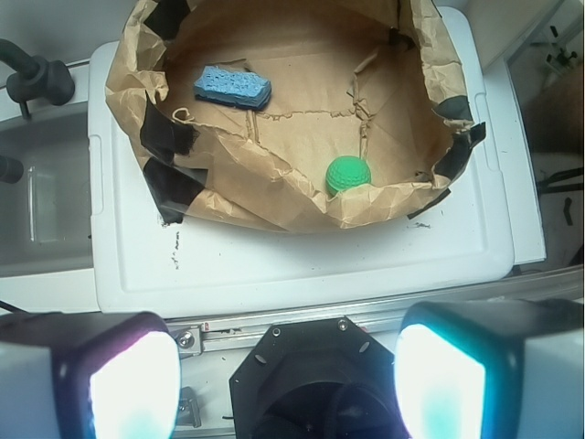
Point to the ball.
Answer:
[348,175]

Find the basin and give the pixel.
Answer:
(265, 197)

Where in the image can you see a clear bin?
(46,200)

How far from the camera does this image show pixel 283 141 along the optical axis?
0.949ft

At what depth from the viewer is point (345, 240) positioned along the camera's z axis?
0.299 meters

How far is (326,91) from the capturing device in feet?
0.966

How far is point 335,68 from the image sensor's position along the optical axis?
0.296 m

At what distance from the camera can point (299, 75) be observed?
0.296 m

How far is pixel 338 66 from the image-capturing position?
0.296m

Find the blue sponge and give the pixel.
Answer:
(232, 87)
